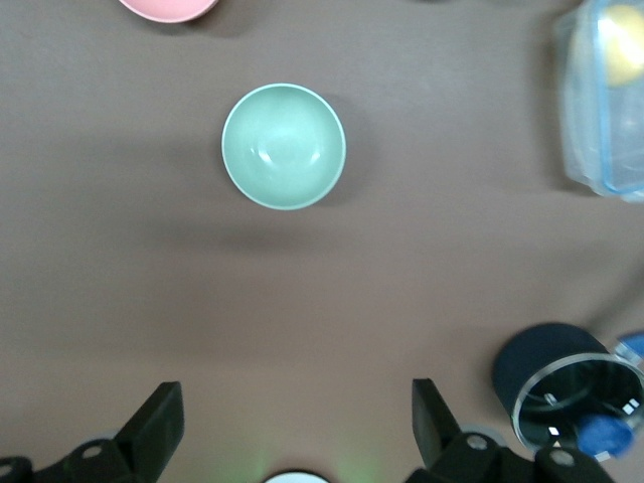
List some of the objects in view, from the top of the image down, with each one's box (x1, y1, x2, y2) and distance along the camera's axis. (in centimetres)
clear plastic container: [555, 0, 644, 202], 36.4 cm
yellow round object: [599, 4, 644, 87], 37.1 cm
mint green bowl: [221, 84, 346, 210], 45.4 cm
black cup: [492, 323, 644, 451], 52.0 cm
blue plastic object: [578, 415, 635, 457], 46.0 cm

